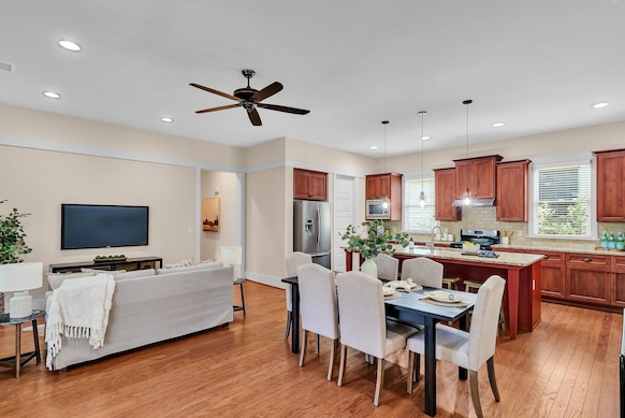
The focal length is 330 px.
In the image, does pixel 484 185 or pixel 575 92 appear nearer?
pixel 575 92

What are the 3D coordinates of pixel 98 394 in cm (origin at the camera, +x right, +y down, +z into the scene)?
(-168, 146, 253)

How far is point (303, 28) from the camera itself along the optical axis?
2687 mm

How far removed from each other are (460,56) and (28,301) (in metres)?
4.53

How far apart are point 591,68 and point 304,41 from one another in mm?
2908

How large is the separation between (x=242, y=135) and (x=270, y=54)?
3.13 meters

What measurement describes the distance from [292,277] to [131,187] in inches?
144

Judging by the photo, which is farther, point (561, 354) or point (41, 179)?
point (41, 179)

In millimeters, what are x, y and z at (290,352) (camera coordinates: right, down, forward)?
(-226, 1482, 3321)

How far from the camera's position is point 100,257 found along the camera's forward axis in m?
5.15

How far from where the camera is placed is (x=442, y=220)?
689 cm

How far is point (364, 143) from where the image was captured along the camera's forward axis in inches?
264

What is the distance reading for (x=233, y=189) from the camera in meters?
7.54

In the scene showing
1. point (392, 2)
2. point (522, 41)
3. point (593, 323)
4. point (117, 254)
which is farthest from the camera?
point (117, 254)

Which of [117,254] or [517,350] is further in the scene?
[117,254]

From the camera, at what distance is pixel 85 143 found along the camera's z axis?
5.14 m

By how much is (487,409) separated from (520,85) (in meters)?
3.38

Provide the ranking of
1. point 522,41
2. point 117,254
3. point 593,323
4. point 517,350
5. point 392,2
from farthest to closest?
point 117,254
point 593,323
point 517,350
point 522,41
point 392,2

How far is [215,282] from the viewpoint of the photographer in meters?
3.87

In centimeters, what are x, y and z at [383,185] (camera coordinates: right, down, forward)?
(168, -55, 766)

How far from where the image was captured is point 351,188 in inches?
308

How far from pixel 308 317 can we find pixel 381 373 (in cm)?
82

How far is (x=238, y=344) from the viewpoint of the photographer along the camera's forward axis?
11.6ft
